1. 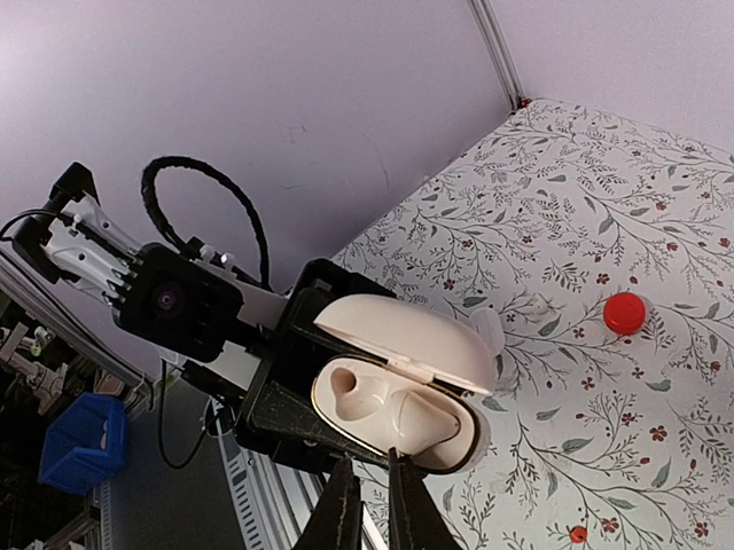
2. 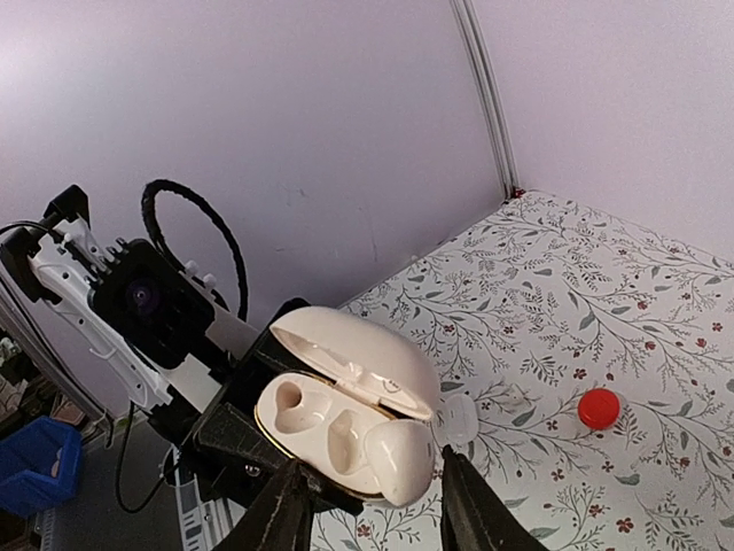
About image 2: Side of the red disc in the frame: right.
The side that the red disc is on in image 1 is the right.
